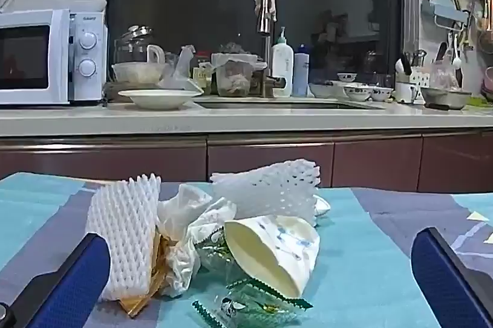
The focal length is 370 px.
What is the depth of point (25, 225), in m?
0.376
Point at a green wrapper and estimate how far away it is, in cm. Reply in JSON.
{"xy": [250, 310], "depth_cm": 25.5}
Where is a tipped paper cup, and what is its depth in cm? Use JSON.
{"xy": [274, 250], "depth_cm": 29.5}
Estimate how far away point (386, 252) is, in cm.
37.3
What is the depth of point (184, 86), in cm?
125.1
